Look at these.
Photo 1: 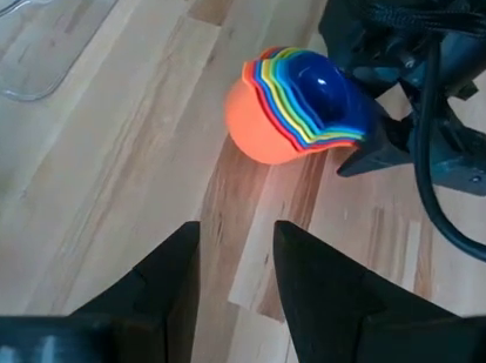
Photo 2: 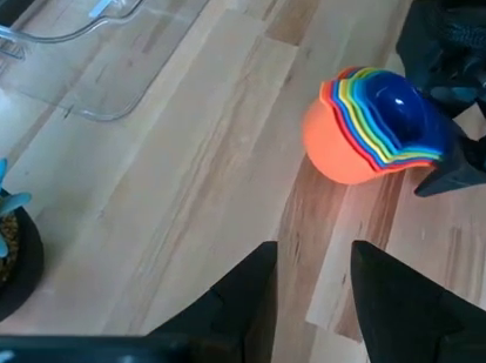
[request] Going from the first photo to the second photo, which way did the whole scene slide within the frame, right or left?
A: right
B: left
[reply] A
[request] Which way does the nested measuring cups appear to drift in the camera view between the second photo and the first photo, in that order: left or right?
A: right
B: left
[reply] B
